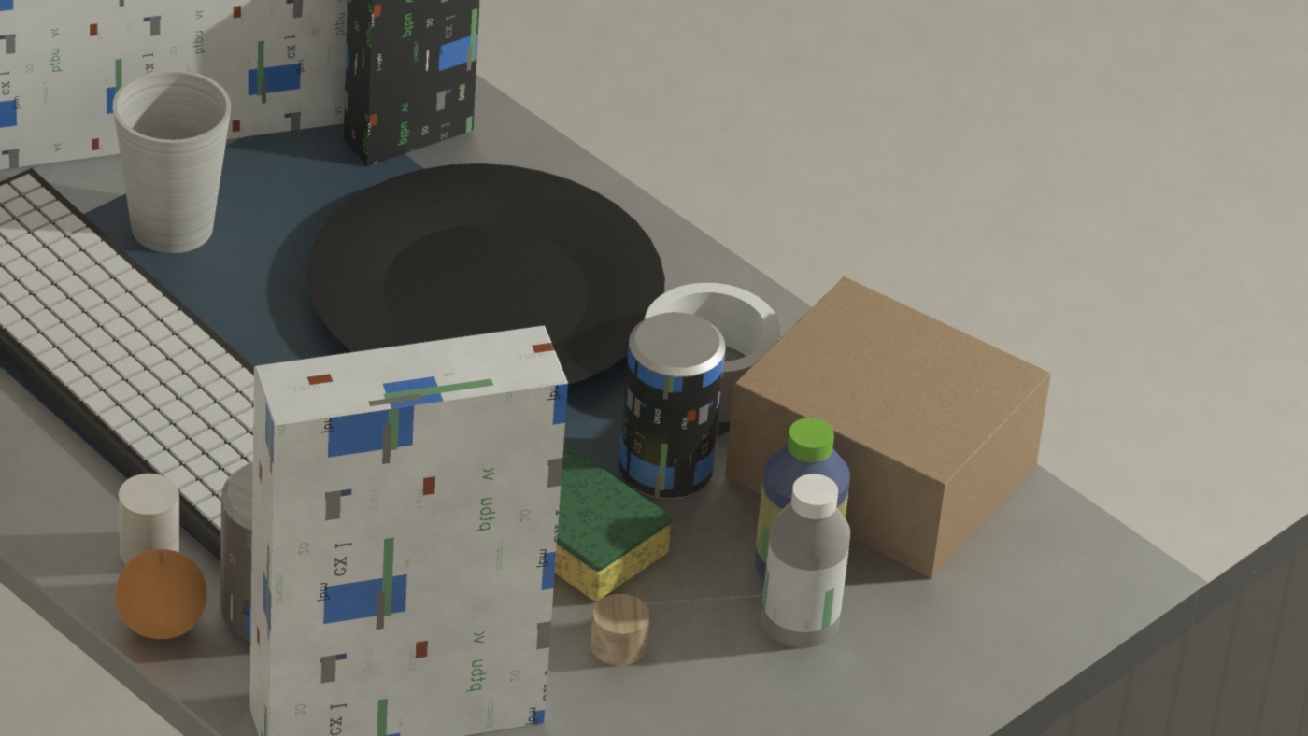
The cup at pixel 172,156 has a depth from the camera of 11.3 feet.
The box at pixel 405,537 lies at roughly 9.9 feet from the camera.
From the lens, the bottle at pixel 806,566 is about 10.5 feet away.
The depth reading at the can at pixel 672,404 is 10.8 feet.
